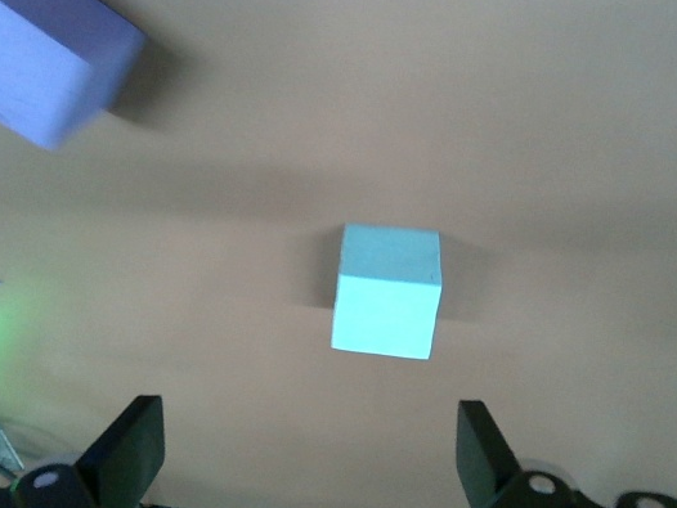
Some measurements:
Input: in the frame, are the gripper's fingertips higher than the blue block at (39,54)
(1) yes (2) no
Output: (2)
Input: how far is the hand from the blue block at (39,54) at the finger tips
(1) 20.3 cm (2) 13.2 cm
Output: (1)
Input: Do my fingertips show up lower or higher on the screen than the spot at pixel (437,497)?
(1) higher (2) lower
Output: (1)
